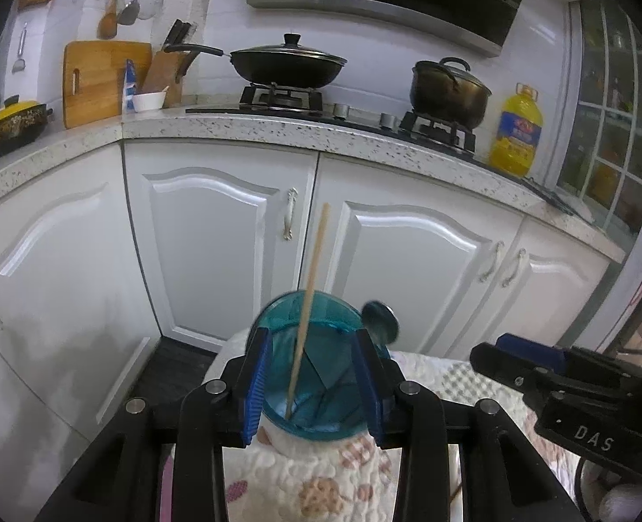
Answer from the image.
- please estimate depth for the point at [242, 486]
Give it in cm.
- 18.8 centimeters
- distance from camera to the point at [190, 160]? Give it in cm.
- 47.1 centimeters
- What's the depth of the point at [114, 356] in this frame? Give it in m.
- 0.547 meters
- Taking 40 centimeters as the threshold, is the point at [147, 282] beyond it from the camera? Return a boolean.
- true
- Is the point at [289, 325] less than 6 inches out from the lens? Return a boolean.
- false
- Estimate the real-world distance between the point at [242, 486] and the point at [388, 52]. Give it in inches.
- 45.3 inches
